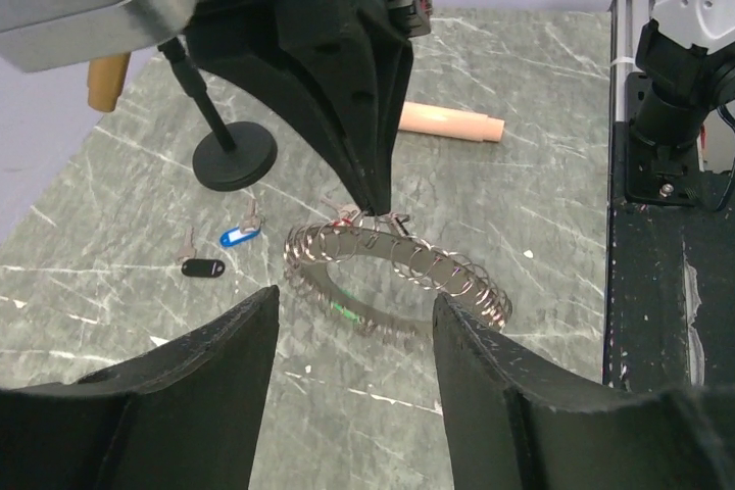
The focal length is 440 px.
Input: In the frame, are the gripper jaws left or right of the key at (186, 252)?
Output: Right.
Input: Does the claw lie to the left of the black round-based stand at (232, 168) here?
Output: No.
Input: On screen, is the key at (186, 252) positioned down or up compared with the black round-based stand at (232, 168)?
Output: Down.
